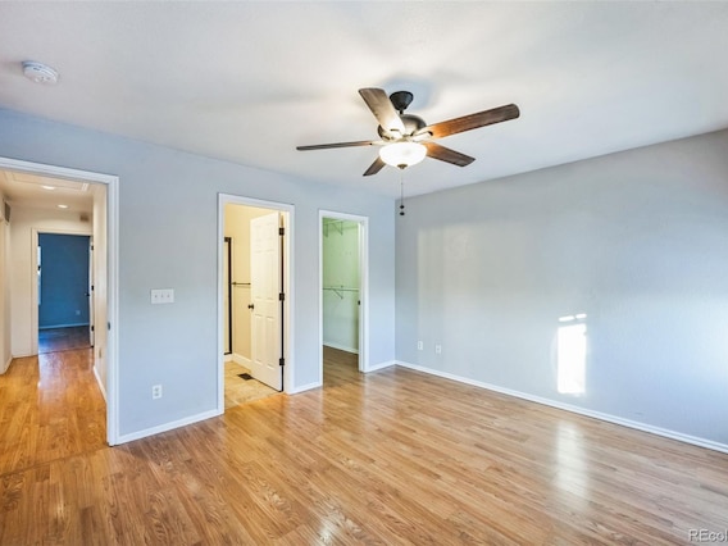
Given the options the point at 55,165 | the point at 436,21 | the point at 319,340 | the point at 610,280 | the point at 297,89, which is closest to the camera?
the point at 436,21

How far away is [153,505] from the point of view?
207 centimetres

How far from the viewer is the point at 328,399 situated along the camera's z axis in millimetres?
3839

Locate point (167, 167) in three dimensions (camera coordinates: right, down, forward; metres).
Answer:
(-1.74, -0.94, 3.07)

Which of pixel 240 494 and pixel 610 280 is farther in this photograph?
pixel 610 280

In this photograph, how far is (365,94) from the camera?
166cm

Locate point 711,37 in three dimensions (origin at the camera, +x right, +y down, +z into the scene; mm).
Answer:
(1668, -1128, 1681)

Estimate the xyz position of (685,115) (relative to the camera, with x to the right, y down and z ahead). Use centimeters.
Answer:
(229, -112, 250)

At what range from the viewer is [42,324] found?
340 inches

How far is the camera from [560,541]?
5.95 feet

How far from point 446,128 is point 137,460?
3.14 metres

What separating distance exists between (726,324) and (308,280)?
3.78m

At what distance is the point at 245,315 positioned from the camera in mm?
5069

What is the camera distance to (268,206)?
3.75 m

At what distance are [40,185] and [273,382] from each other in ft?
12.6

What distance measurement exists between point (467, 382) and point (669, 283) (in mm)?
2317

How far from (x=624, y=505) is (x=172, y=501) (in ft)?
8.97

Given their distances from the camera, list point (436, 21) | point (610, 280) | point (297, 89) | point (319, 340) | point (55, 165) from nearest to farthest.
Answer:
1. point (436, 21)
2. point (297, 89)
3. point (55, 165)
4. point (610, 280)
5. point (319, 340)

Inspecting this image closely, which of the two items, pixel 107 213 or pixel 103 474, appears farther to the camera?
pixel 107 213

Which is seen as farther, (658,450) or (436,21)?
(658,450)

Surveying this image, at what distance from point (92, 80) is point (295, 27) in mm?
1312

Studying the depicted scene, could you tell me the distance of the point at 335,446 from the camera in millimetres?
2795

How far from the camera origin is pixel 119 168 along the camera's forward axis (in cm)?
281
